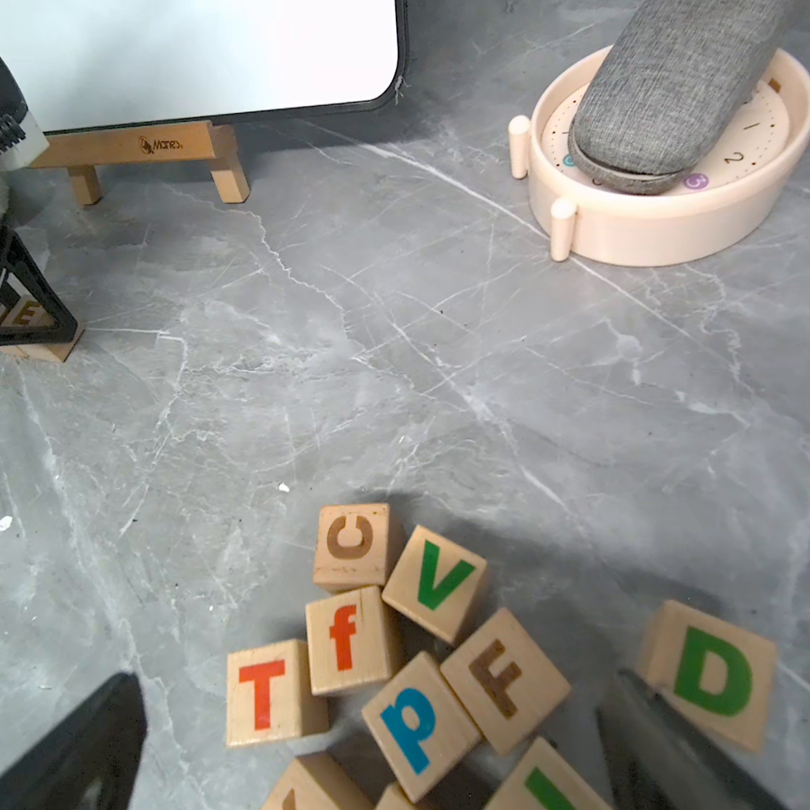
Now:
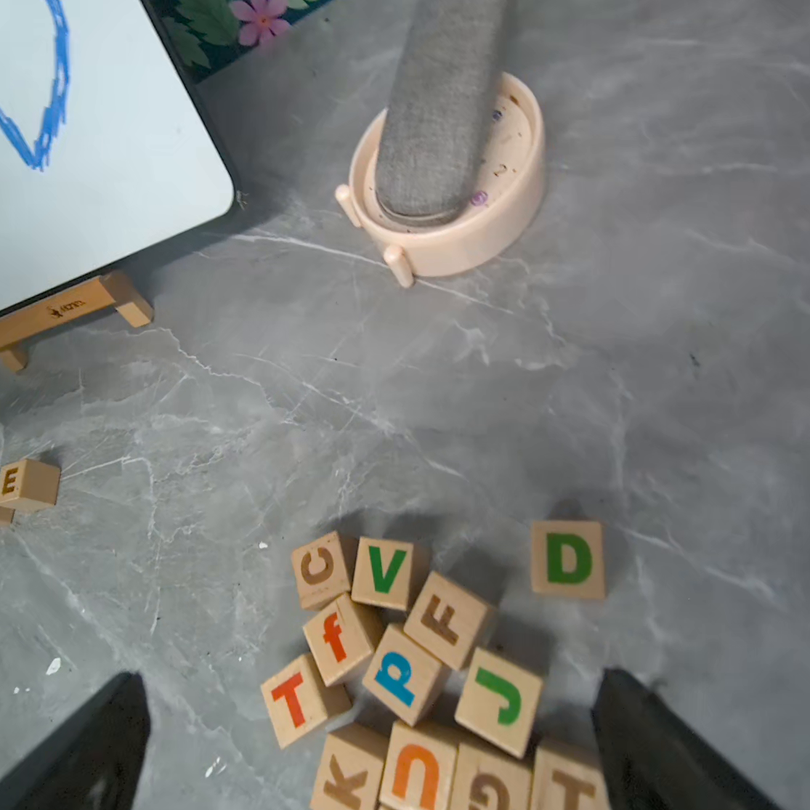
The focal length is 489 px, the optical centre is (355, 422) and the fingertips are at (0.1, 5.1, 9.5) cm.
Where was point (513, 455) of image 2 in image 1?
[642, 505]
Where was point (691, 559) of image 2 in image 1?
out of view
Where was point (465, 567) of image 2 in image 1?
[538, 621]
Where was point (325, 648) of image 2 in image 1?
[326, 644]
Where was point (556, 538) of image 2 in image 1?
[700, 638]
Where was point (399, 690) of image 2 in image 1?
[410, 745]
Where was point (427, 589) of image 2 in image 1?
[490, 628]
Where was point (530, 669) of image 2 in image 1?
[610, 803]
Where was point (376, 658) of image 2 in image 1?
[391, 688]
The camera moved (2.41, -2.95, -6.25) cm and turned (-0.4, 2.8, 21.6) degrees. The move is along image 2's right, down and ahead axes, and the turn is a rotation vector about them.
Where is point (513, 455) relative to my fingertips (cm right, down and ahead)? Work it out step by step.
In image 1: (642, 505)
Lens distortion: small
With the camera's turn undone = (642, 505) rotated by (0.4, -2.8, -21.6) degrees = (620, 395)
Parallax in x = 620 - 513 = 107 px
Pixels from centre = 620 - 355 = 265 px
Depth = (focal length × move right - pixels from centre × move ahead) / parallax = (489 × 2.41 - 265 × (-6.25)) / 107 = (1178.49 - (-1656.25)) / 107 = 2834.74 / 107 = 26.5 cm
Right of the camera = (x - centre x) × depth / focal length = (513 - 355) × 26.5 / 489 = 8.6 cm
Down from the camera = (y - centre y) × depth / focal length = (455 - 422) × 26.5 / 489 = 1.8 cm
From the fingertips = (right, down, depth) - fingertips = (8.6, 1.8, 26.5) - (0.1, 5.1, 9.5) = (8.5, -3.3, 17.0) cm
Would the fingertips close on that exact spot? no
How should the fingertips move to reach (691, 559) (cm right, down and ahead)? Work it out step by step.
In image 1: out of view, so can't triangulate
Depth by eye ≈ 22.1 cm
Right of the camera ≈ 15.2 cm
Down from the camera ≈ 5.8 cm
From the fingertips = (right, down, depth) - fingertips = (15.2, 5.8, 22.1) - (0.1, 5.1, 9.5) = (15.1, 0.7, 12.6) cm
Would the fingertips close on that exact spot? no
